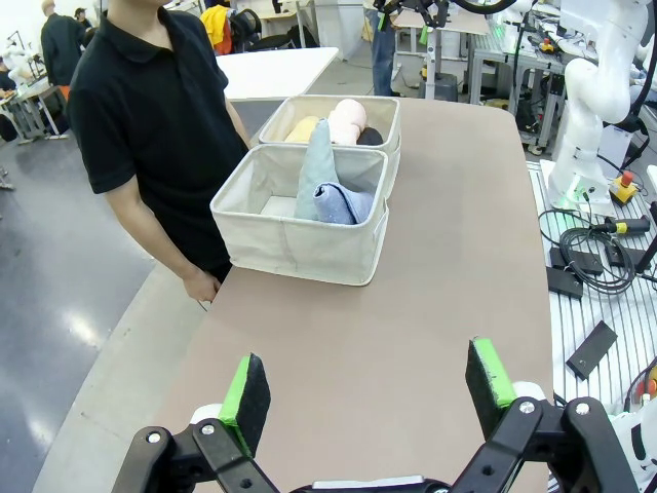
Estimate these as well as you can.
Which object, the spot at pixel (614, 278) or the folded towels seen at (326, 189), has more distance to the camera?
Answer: spot at pixel (614, 278)
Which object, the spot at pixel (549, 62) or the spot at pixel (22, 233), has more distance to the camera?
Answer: spot at pixel (22, 233)
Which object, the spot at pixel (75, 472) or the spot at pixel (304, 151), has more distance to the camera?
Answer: spot at pixel (75, 472)
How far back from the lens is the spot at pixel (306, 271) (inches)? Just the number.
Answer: 25.8
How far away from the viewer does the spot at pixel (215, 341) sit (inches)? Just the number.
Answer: 23.5
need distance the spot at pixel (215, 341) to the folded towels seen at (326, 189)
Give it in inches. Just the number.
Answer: 12.3
